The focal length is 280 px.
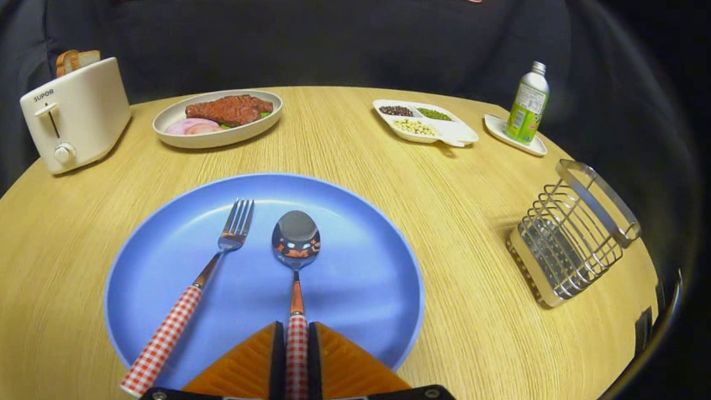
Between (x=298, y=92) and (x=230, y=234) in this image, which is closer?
(x=230, y=234)

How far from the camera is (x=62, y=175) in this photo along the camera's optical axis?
22.6 cm

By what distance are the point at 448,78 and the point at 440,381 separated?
0.788 metres

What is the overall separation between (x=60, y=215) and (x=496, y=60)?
105.0cm

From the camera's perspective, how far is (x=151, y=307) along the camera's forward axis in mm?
124

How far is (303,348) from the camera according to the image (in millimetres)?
112

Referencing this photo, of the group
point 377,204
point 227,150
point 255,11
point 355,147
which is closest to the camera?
point 377,204

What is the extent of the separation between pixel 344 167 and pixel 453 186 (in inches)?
4.88

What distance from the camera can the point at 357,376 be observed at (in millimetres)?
84

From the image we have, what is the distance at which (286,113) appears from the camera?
40.8 cm

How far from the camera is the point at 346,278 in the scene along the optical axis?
17.5 centimetres

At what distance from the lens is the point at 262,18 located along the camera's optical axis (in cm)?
47.2

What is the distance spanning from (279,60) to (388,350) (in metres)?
0.669

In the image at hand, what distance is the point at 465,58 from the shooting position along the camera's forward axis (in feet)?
2.113

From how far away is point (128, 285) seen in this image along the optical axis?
12.5 centimetres

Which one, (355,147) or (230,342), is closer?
(230,342)

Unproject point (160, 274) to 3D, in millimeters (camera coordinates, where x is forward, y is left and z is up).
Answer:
(146, 130, -58)

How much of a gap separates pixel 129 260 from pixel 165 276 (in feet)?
0.098

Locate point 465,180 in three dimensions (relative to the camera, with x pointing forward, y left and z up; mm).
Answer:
(310, -132, 28)

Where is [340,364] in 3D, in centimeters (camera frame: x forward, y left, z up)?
(9.3, 0.2, -7.6)

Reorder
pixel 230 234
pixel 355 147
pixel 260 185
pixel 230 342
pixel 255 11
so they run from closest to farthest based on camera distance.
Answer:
pixel 230 342 < pixel 230 234 < pixel 260 185 < pixel 355 147 < pixel 255 11

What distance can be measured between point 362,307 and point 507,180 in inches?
11.21

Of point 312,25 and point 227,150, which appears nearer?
point 227,150
